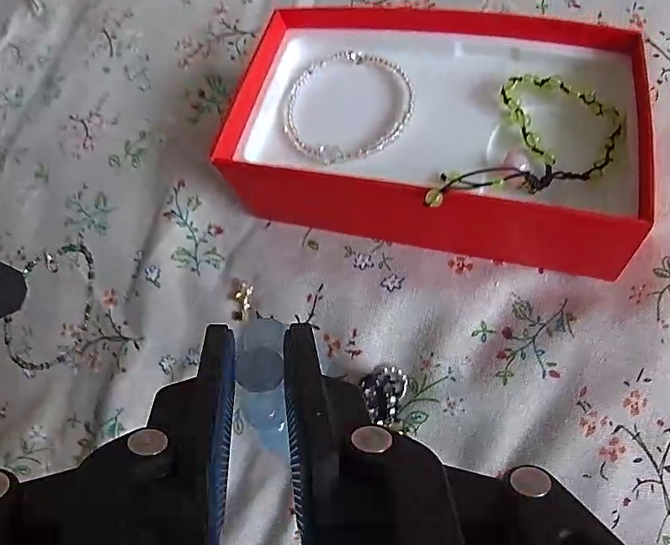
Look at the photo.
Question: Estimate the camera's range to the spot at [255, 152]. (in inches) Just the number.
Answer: 9.1

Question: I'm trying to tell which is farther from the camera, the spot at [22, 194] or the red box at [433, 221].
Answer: spot at [22, 194]

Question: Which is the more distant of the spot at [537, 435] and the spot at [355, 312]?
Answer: spot at [355, 312]

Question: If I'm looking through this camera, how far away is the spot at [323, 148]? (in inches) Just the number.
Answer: 8.8

